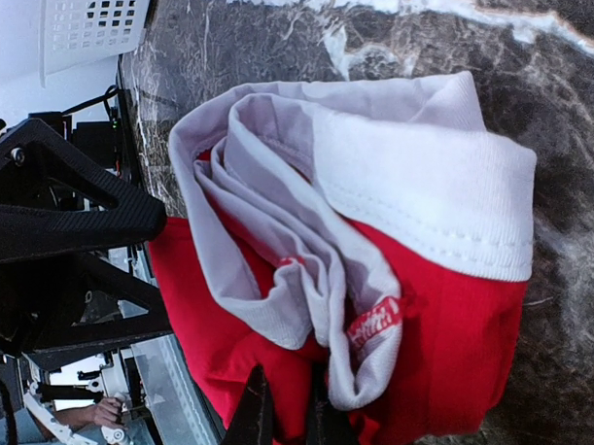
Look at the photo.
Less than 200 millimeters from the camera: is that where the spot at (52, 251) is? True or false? True.
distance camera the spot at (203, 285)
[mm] 98 millimeters.
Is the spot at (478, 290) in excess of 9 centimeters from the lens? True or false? False.
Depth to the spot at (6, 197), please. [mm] 88 millimeters.
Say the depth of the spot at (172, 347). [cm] 26.4 centimeters.
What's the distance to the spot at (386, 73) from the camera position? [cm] 7.3 centimeters.
